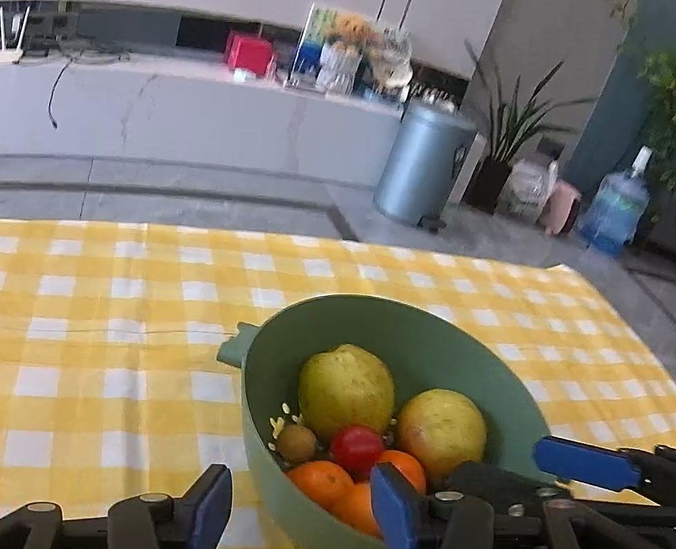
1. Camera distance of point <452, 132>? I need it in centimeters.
159.8 centimeters
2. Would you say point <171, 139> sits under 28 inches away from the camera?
no
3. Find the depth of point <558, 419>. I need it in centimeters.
44.5 centimeters
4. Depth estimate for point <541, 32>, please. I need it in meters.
1.991 meters
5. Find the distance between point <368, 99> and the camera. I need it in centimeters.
181.8 centimeters
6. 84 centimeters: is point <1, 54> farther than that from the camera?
yes
